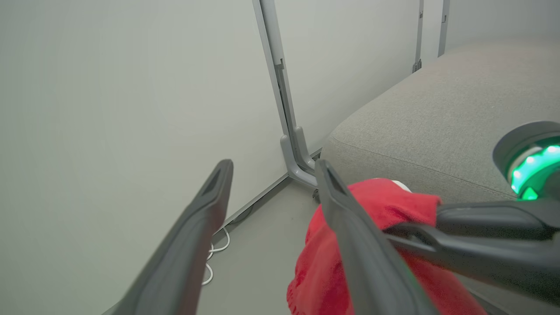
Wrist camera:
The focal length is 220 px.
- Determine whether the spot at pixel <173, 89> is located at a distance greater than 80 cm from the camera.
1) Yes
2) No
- 2
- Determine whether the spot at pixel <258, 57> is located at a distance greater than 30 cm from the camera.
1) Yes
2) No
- 1
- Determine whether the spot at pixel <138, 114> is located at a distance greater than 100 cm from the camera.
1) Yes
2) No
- 2
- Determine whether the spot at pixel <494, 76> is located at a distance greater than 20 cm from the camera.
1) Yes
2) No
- 1
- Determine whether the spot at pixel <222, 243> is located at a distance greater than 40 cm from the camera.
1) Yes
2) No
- 1
